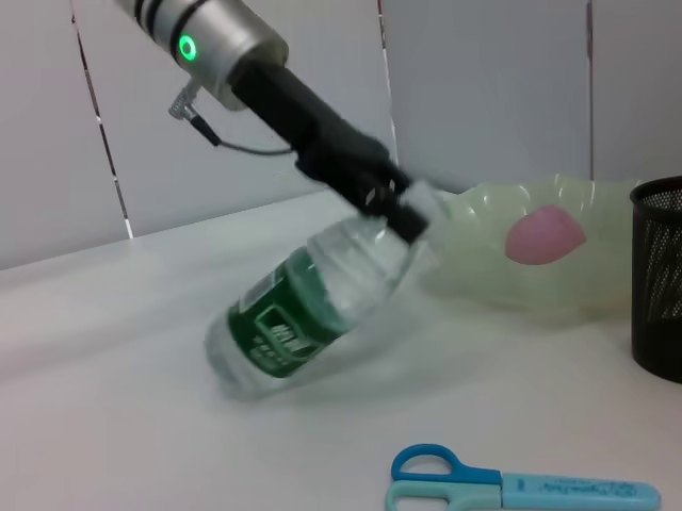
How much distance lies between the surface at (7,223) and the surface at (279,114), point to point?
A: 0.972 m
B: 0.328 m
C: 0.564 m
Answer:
C
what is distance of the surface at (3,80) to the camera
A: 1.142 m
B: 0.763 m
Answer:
B
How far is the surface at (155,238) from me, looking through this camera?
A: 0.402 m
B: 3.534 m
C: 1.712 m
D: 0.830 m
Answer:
D
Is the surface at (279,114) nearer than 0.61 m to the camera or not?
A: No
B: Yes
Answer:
B
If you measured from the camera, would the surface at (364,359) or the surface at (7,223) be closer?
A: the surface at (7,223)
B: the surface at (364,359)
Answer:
B
